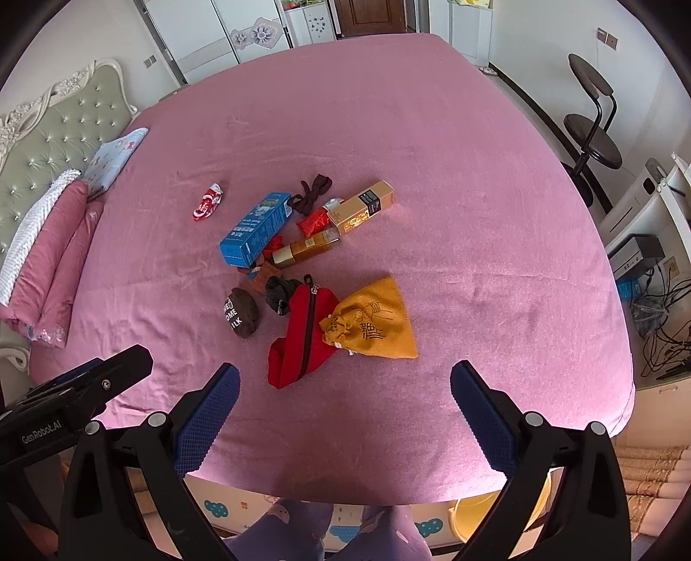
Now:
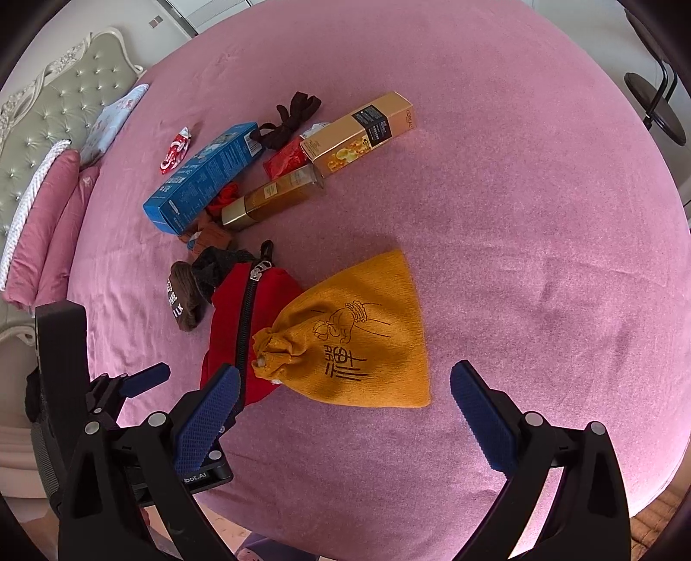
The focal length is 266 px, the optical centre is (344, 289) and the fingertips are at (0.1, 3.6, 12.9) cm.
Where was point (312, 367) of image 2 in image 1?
[356, 334]
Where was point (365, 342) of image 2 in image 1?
[380, 322]
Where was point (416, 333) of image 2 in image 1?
[405, 317]
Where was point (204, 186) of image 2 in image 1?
[263, 235]
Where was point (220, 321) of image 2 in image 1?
[294, 318]
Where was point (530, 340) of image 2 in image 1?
[469, 318]
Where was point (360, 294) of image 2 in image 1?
[375, 298]
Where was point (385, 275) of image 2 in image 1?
[386, 289]
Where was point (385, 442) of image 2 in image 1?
[395, 385]
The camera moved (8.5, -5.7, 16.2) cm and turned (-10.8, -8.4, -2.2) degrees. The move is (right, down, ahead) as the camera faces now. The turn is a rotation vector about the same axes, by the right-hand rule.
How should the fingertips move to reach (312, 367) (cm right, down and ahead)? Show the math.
Same point in image 1: (356, 334)
Lens distortion: small
Corrected for the turn = (356, 334) rotated by (10.8, 8.4, 2.2) degrees = (394, 285)
Disparity in x = 394 - 312 = 82 px
Pixels from centre = 394 - 344 = 50 px
Depth = (focal length × move right - pixels from centre × move ahead) / disparity = (266 × 8.5 - 50 × 16.2) / 82 = (2261 - 810) / 82 = 1451 / 82 = 17.7 cm
Right of the camera ≈ -2.2 cm
Down from the camera ≈ 5.4 cm
From the fingertips = (right, down, depth) - fingertips = (-2.2, 5.4, 17.7) - (0.1, 3.6, 12.9) = (-2.3, 1.8, 4.8) cm
Between the fingers? no
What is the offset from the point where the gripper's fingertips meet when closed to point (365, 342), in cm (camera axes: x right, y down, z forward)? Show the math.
Same point in image 1: (380, 322)
Lens distortion: small
Corrected for the turn = (380, 322) rotated by (10.8, 8.4, 2.2) degrees = (420, 274)
Disparity in y = 274 - 342 = -68 px
Pixels from centre = 274 - 289 = -15 px
Depth = (focal length × move down - pixels from centre × move ahead) / disparity = (266 × (-5.7) - (-15) × 16.2) / (-68) = (-1516.2 - (-243)) / (-68) = -1273.2 / (-68) = 18.7 cm
Right of the camera = (x - centre x) × depth / focal length = (365 - 344) × 18.7 / 266 = 1.5 cm
Down from the camera = (y - centre y) × depth / focal length = (342 - 289) × 18.7 / 266 = 3.7 cm
From the fingertips = (right, down, depth) - fingertips = (1.5, 3.7, 18.7) - (0.1, 3.6, 12.9) = (1.4, 0.1, 5.8) cm
Between the fingers? no
